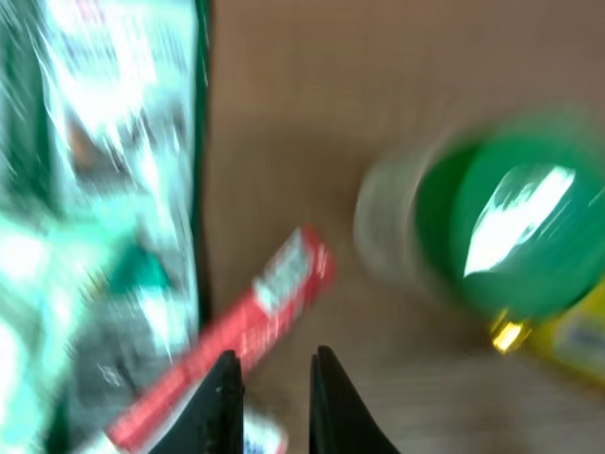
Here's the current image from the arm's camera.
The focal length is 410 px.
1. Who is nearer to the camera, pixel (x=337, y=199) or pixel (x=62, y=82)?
pixel (x=62, y=82)
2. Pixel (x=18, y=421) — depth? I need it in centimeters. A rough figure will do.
~14 cm
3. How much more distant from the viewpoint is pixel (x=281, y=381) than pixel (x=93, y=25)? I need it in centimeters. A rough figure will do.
~4 cm
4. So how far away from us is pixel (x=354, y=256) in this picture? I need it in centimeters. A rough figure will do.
~21 cm
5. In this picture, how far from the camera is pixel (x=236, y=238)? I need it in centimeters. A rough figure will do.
~20 cm
